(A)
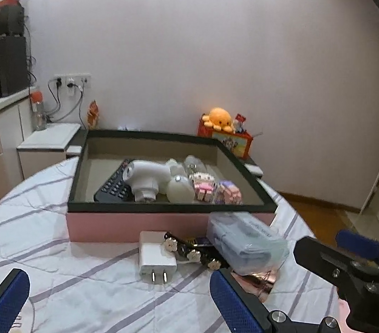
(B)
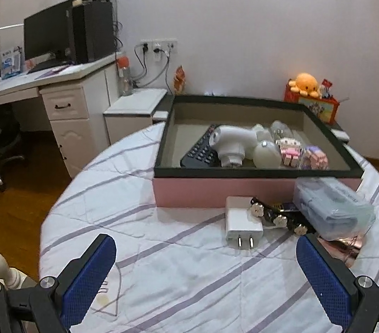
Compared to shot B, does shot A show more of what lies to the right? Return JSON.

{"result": "yes"}

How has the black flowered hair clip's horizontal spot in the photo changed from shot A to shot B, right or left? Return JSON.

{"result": "right"}

